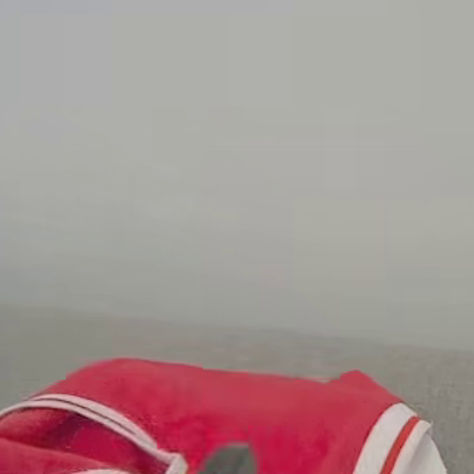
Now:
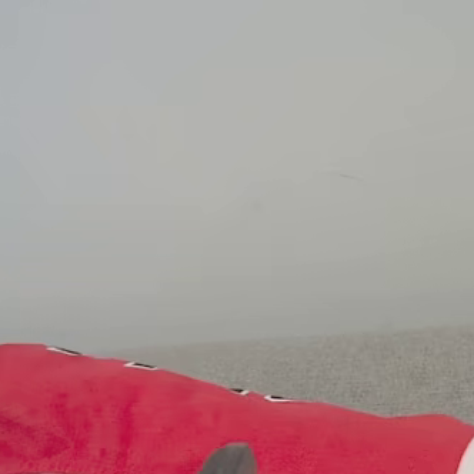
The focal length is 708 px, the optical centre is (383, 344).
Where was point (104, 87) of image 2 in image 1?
[244, 54]
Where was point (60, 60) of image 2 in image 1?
[205, 20]
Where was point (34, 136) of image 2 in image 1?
[163, 92]
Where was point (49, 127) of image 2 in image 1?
[179, 86]
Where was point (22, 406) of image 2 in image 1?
[170, 400]
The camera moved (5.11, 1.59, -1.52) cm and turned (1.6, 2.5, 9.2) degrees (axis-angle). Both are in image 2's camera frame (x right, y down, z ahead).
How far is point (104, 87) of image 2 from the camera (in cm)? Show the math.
Same point in image 1: (244, 54)
Lens distortion: small
Without the rotation = (244, 54) rotated by (-1.6, -2.5, -9.2) degrees = (170, 102)
Parallax in x = 170 − 104 = 66 px
Pixels from centre = 170 − 383 = -213 px
Depth = (focal length × move right − pixels from centre × move ahead) / parallax = (708 × 5.11 − (-213) × (-1.52)) / 66 = (3617.88 − 323.76) / 66 = 3294.12 / 66 = 49.9 cm
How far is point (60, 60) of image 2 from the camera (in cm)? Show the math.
Same point in image 1: (205, 20)
Lens distortion: small
Without the rotation = (205, 20) rotated by (-1.6, -2.5, -9.2) degrees = (126, 74)
Parallax in x = 126 − 60 = 66 px
Pixels from centre = 126 − 383 = -257 px
Depth = (focal length × move right − pixels from centre × move ahead) / parallax = (708 × 5.11 − (-257) × (-1.52)) / 66 = (3617.88 − 390.64) / 66 = 3227.24 / 66 = 48.9 cm
